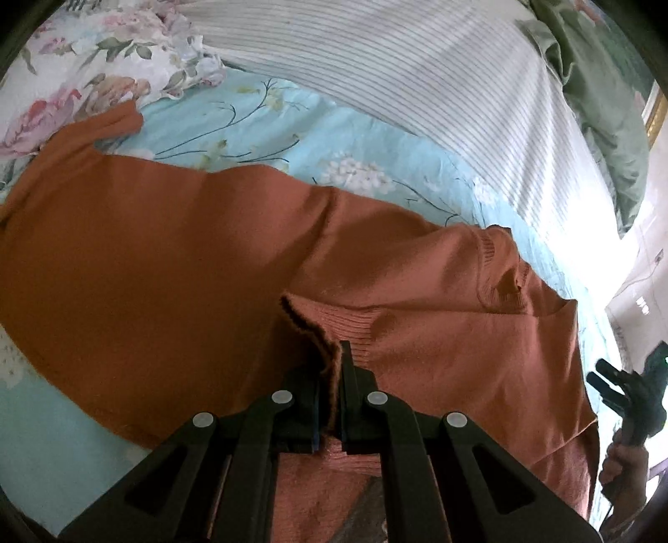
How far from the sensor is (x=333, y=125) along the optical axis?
26.8cm

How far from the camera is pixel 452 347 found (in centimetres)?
17.2

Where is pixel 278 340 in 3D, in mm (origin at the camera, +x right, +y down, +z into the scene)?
(-25, 30, 126)

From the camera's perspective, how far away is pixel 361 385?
0.290ft

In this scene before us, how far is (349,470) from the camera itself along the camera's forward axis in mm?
105

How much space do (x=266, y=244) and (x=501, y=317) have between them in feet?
0.763

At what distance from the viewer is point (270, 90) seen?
0.261 m

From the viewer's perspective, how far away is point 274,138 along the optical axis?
0.723 feet

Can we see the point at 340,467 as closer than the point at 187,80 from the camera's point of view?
Yes

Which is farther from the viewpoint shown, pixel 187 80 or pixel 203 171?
pixel 187 80

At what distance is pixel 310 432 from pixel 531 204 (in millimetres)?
530

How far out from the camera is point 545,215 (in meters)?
0.374

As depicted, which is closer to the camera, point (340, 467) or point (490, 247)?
point (340, 467)

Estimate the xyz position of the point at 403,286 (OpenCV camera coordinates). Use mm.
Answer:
(51, 4, 173)

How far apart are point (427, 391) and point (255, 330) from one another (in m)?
0.111

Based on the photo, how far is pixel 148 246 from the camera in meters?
0.130

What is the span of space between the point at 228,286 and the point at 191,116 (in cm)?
20.2

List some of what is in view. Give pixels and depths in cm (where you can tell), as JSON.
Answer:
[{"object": "collar", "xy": [501, 276], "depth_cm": 24.4}, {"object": "rust-orange sweater", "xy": [166, 259], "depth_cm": 13.1}, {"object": "floral pillow", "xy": [83, 71]}]
